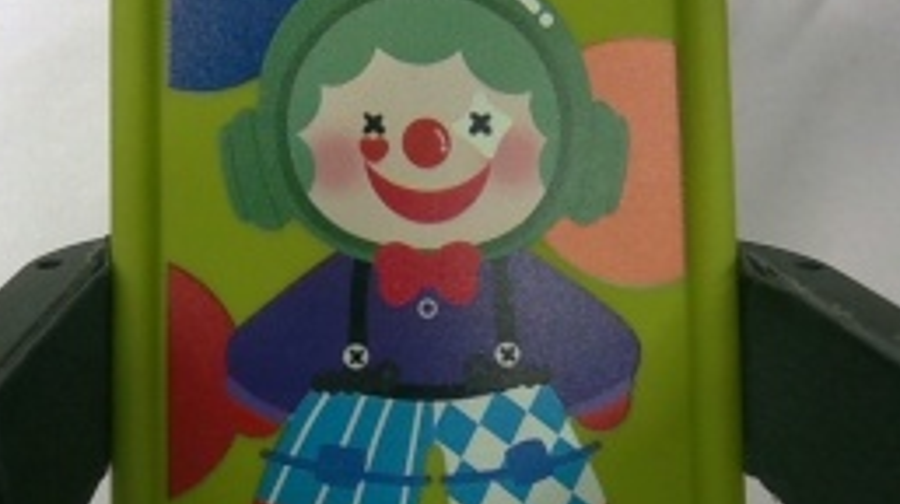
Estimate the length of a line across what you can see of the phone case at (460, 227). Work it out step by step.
Actual size: about 6.9 cm
Endpoints: (117, 227), (730, 227)
Size in the image = 730 - 117 = 613 px
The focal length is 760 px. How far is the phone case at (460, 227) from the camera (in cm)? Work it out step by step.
Distance = focal length * actual size / size in the image = 760 * 6.9 / 613 = 8.6 cm
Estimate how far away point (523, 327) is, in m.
0.085
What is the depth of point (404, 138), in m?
0.085
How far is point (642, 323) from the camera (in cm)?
8.5
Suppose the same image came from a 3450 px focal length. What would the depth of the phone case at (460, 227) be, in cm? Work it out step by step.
Distance = focal length * actual size / size in the image = 3450 * 6.9 / 613 = 38.8 cm
